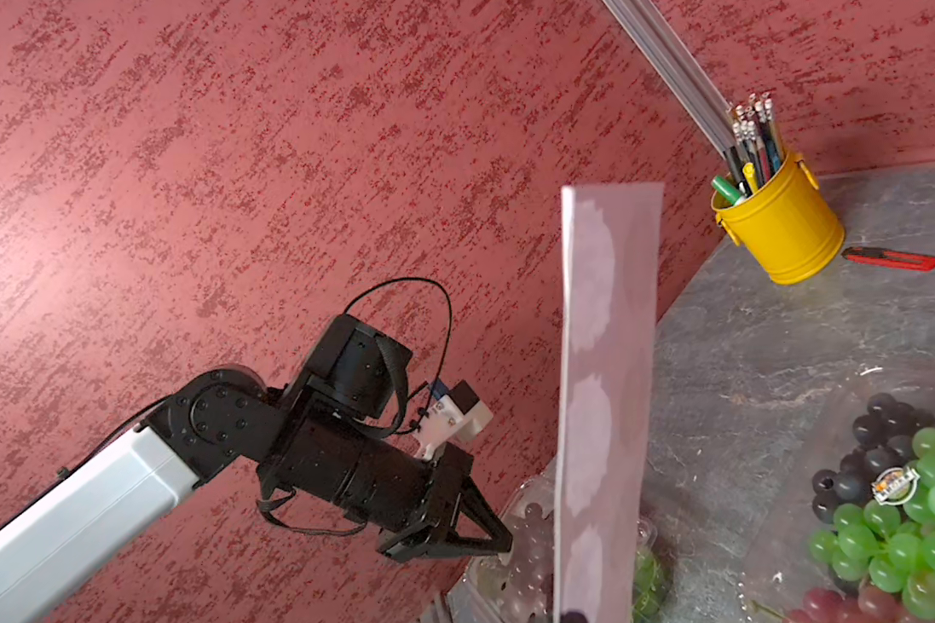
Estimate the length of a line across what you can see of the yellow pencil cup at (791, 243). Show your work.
Physical size ≈ 11.3 cm
Opposite edges: (760, 188), (810, 276)
Size in pixels = √((810 − 760)² + (276 − 188)²) = 101 px
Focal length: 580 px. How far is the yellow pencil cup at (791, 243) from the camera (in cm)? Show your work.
Distance = focal length × physical size ÷ size in pixels = 580 × 11.3 ÷ 101 = 64.9 cm
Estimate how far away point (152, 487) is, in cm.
37.2
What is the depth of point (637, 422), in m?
0.10
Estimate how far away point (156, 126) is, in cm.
63.0
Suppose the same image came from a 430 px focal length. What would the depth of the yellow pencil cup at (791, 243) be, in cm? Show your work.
Distance = focal length × physical size ÷ size in pixels = 430 × 11.3 ÷ 101 = 48.1 cm
